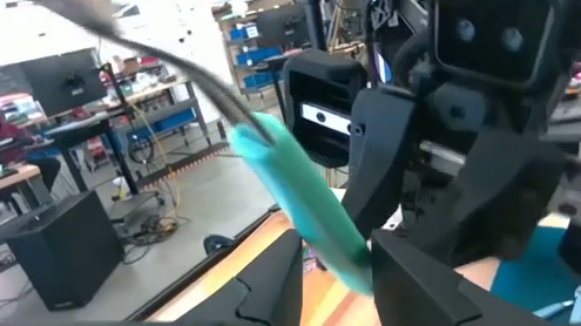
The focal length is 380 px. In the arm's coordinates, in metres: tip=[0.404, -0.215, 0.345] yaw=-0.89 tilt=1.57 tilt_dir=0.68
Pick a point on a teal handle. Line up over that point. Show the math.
Teal handle: at (329, 245)
Spot straight below the gripper: (337, 245)
Gap right in the image: about -0.003 m
Gap up in the image: about -0.003 m
Image right, in the arm's axes = (cos(yaw), sin(yaw)) = (cos(-0.89), sin(-0.89)) = (0.629, -0.777)
Image up, in the arm's axes = (-sin(yaw), cos(yaw)) = (0.777, 0.629)
Move = gap right * image right + gap up * image up = -0.003 * (0.629, -0.777) + (-0.003) * (0.777, 0.629) = (-0.004, 0.000) m
New position = tip + move = (0.404, -0.215) + (-0.004, 0.000) = (0.400, -0.215) m
Distance to move = sqrt((-0.004)^2 + 0.000^2) = 0.004 m
Already lined up (within 0.02 m)? 0.004 < 0.02, so yes
